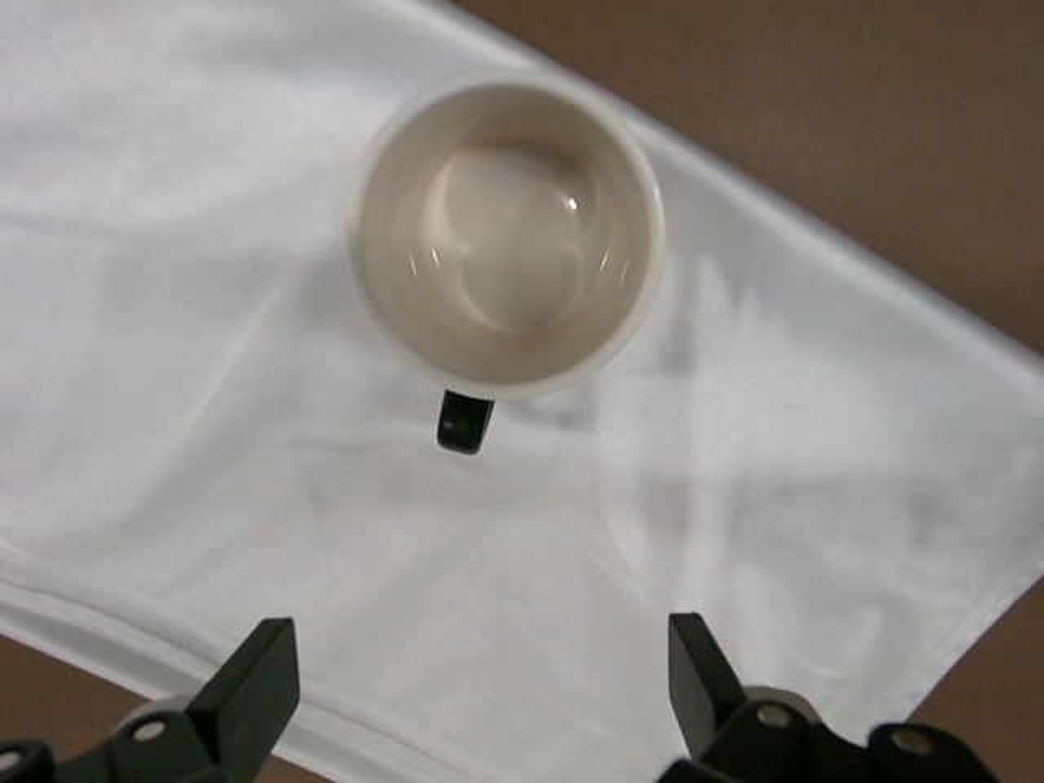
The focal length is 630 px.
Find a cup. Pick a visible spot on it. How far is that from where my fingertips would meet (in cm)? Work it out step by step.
Where the fingertips would meet: at (484, 623), depth: about 16.4 cm
Cup: at (506, 212), depth: about 26.7 cm
Forward = object depth - fingertip depth = 26.7 - 16.4 = 10.3 cm
Right of the fingertips: about 0.3 cm
Down from the fingertips: about -13.6 cm
Total distance = sqrt(forward^2 + right^2 + down^2) = sqrt(10.3^2 + 0.3^2 + (-13.6)^2) = 17.1 cm
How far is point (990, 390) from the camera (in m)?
0.277
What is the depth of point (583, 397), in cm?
28.7
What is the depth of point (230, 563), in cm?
31.7
